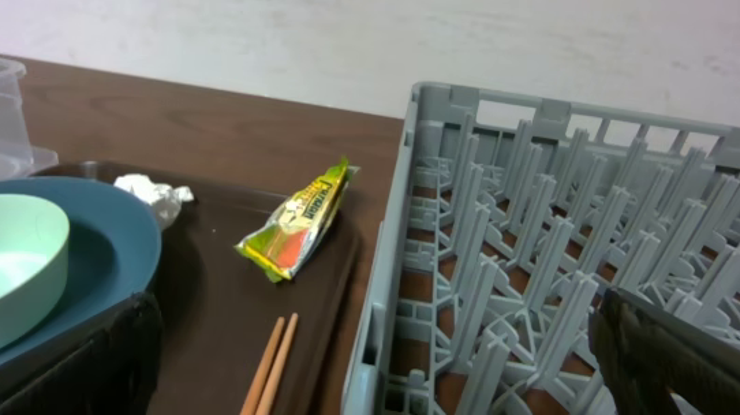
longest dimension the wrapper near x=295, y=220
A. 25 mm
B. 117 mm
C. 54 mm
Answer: B. 117 mm
